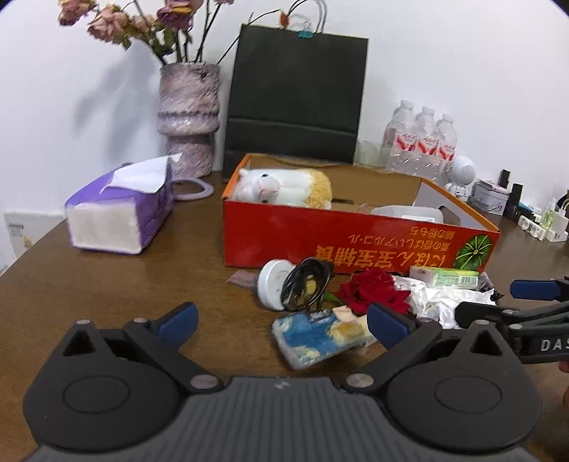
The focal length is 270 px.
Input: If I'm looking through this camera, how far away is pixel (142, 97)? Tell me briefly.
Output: 51.7 cm or so.
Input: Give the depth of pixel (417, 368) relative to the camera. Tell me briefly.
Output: Close to 6.0 cm.
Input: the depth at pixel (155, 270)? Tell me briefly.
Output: Roughly 24.1 cm from the viewpoint.
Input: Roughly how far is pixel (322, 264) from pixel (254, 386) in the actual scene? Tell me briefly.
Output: Estimated: 17.3 cm.
